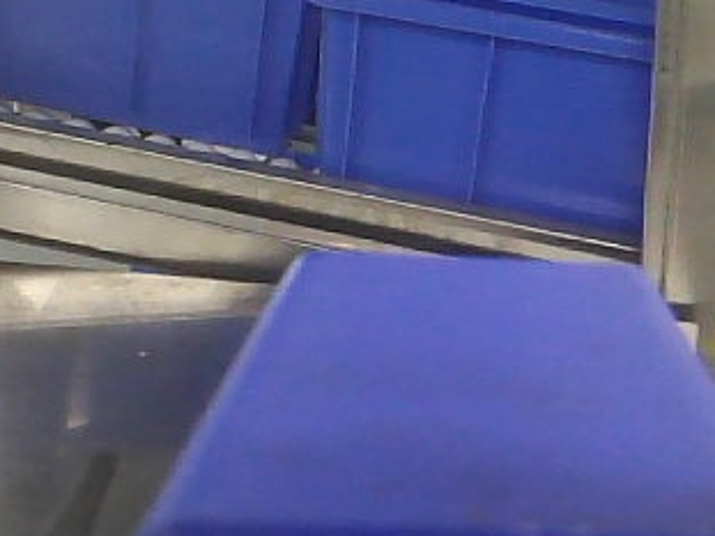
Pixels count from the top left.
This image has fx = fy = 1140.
The point at (525, 498) is how far from the camera? Tell me briefly.
2.9 inches or so.

Which is nearer in depth, the point at (414, 113) or the point at (435, 364)? Tell me briefly.
Going with the point at (435, 364).

Please tell me the depth of the point at (21, 203) as seen from the camera. Tell me briefly.
Looks like 34.0 inches.

Camera-to-point at (490, 79) range? Tell me briefly.
31.3 inches.

Give me the depth of the point at (371, 201). Answer in a sentence.
Its depth is about 32.9 inches.

Camera-to-point at (327, 208) range? Tell me briefly.
33.3 inches from the camera.

